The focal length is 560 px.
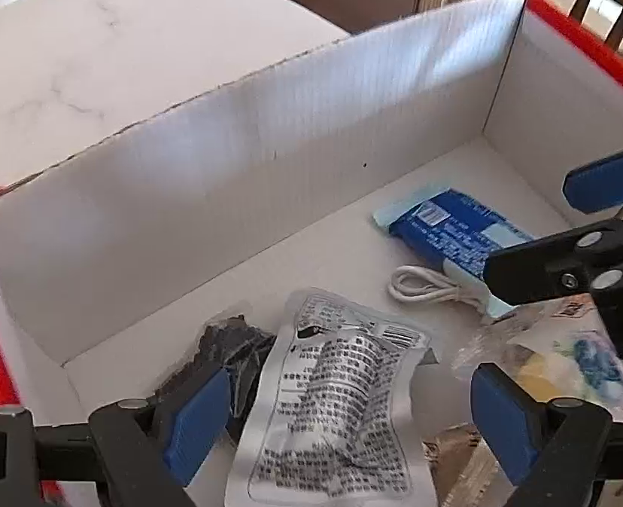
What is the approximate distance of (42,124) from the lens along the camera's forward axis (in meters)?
0.333

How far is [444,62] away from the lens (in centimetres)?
24.9

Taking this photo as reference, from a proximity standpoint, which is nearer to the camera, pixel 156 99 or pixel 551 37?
pixel 551 37

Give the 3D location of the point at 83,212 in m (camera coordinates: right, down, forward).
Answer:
(-0.081, -0.014, 0.188)

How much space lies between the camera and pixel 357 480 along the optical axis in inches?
7.11

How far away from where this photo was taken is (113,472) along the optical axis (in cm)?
7.6

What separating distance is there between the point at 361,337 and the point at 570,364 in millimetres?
84

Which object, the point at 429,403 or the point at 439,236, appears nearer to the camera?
the point at 429,403

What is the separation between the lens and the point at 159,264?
0.236 metres

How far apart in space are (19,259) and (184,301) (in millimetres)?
97

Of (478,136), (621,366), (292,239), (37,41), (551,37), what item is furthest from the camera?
(37,41)

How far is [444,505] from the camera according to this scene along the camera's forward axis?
188 millimetres

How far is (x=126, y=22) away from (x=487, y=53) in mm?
278

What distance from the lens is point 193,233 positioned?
0.773ft

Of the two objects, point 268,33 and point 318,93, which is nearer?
point 318,93

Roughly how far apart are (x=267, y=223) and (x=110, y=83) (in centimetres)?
17.6

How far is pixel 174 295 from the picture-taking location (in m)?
0.260

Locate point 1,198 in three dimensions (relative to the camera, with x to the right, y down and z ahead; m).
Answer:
(-0.101, -0.017, 0.162)

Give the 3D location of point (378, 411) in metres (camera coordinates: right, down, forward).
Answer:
(0.023, 0.055, 0.190)

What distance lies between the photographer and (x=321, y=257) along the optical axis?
28.2 centimetres

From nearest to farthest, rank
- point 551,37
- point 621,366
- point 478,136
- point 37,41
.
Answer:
point 621,366 → point 551,37 → point 478,136 → point 37,41

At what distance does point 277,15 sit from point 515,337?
0.977ft
